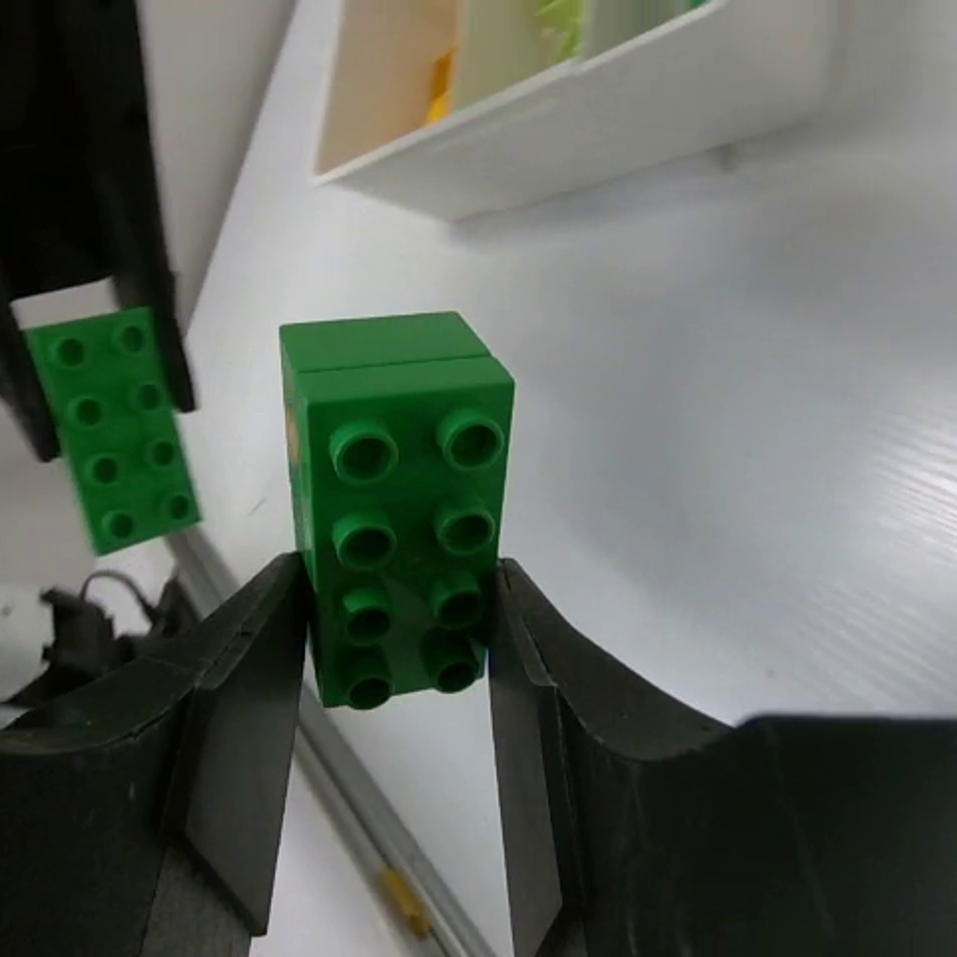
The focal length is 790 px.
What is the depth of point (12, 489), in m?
0.804
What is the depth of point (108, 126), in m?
0.214
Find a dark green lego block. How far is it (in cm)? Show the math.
Pixel: (98, 363)
Opposite edges: (87, 320), (149, 538)
Size in pixels = √((149 − 87)² + (538 − 320)²) = 227 px
Physical size ≈ 5.7 cm
Depth = focal length × physical size / size in pixels = 790 × 5.7 / 227 = 19.8 cm
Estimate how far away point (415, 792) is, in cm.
43.8
